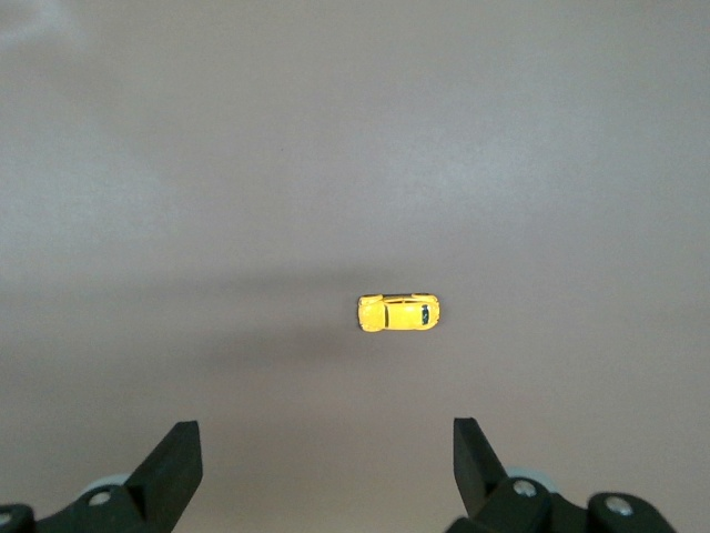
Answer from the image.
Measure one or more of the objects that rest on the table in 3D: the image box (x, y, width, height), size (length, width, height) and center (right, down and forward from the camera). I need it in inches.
- yellow toy car: [358, 293, 82, 39], [4.1, 1.9, 1.1], [2.3, 2.3, 22.4] in

